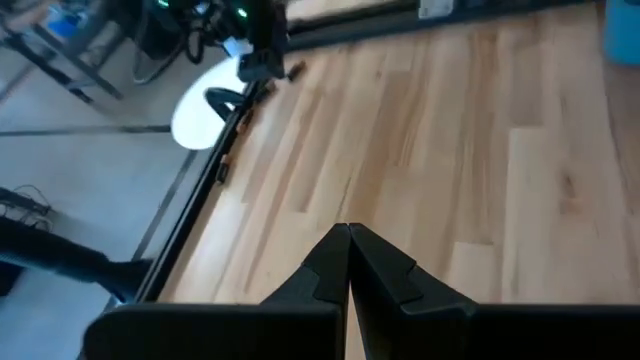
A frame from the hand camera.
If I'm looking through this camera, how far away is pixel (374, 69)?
About 50.0 centimetres
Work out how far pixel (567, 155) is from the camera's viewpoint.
About 31.9 centimetres
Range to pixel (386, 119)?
About 43.9 centimetres
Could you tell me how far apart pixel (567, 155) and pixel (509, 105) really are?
About 8.7 centimetres
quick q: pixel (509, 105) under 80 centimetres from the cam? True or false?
True
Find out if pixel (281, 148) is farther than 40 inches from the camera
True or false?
False
